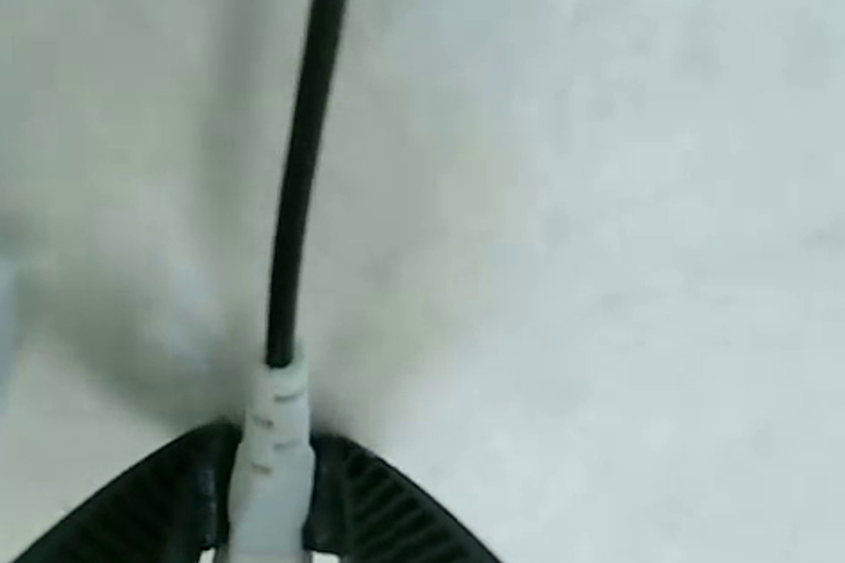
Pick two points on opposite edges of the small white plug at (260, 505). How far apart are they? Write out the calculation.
True size ≈ 1.1 cm
Endpoints: (229, 500), (307, 513)
Size in pixels = √((307 − 229)² + (513 − 500)²) = 79 px
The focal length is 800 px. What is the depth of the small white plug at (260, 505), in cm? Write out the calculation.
Distance from the camera = focal length × true size / size in pixels = 800 × 1.1 / 79 = 11.1 cm
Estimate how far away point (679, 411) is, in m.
0.108
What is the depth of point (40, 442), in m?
0.120
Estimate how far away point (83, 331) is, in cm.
10.8
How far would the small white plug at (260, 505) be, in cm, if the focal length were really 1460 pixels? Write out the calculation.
Distance from the camera = focal length × true size / size in pixels = 1460 × 1.1 / 79 = 20.3 cm
